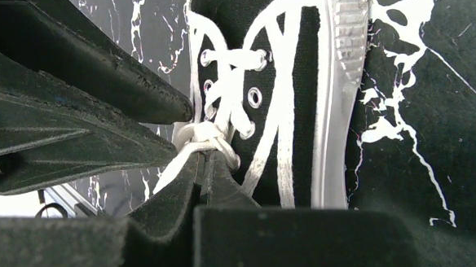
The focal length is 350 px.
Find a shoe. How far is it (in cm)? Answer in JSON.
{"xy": [277, 6], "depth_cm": 13.5}
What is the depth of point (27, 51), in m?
0.146
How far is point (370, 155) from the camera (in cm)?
16.6
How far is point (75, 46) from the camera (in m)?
0.140
